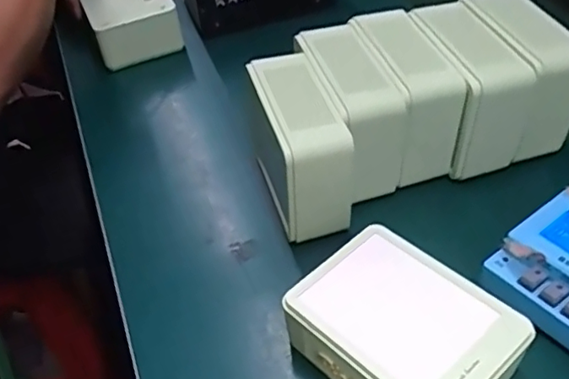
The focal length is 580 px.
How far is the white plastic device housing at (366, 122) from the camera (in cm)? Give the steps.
Opposite edges: (330, 26), (394, 190)
Real span: about 15.6 cm
Span in pixels = sqrt((394 - 330)^2 + (190 - 26)^2) = 176 px
Depth = focal length * real span / span in pixels = 580 * 15.6 / 176 = 51.4 cm
